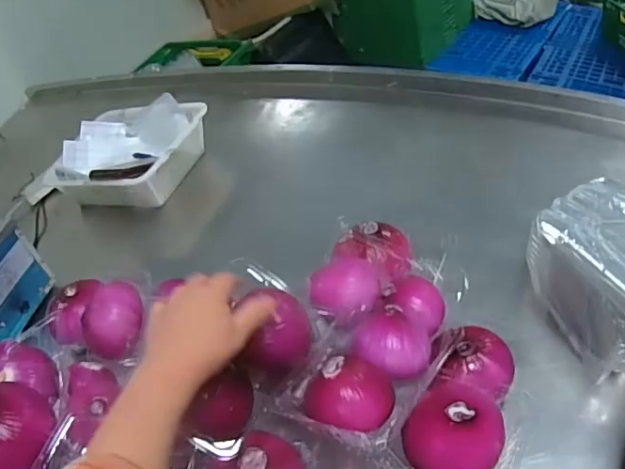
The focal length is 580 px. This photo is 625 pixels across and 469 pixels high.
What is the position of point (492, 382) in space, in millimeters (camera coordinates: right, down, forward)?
(183, 147, 551)

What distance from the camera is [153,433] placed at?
34.0cm

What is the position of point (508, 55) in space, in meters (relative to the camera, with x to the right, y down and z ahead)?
(0.843, -0.839, 2.411)

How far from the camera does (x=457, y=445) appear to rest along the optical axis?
18.93 inches

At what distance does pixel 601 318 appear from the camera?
0.557 metres

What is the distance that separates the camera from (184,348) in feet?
1.350

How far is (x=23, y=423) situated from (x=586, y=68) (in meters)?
2.435

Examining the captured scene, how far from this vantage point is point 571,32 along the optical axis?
2.460 metres

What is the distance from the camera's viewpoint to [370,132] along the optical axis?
3.497ft

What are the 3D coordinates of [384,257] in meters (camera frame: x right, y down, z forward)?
(0.089, 0.028, 0.708)

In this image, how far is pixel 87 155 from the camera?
113.5 cm

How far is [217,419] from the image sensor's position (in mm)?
481

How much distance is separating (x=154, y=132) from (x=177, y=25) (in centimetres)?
121.5

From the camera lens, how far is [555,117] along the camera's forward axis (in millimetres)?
946
